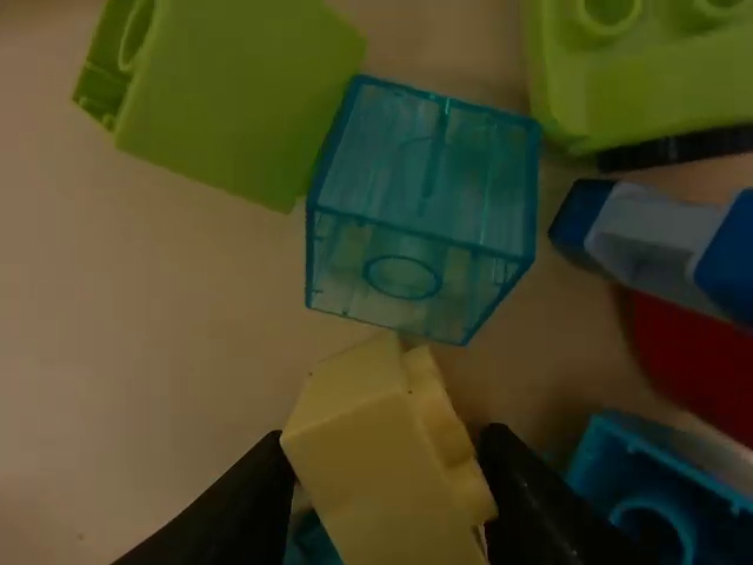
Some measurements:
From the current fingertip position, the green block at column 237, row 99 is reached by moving 22 mm left, 68 mm up and 1 mm forward.
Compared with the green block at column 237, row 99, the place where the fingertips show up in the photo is lower.
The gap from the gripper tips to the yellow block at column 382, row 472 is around 31 mm.
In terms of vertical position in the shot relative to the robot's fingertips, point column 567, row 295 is further up.
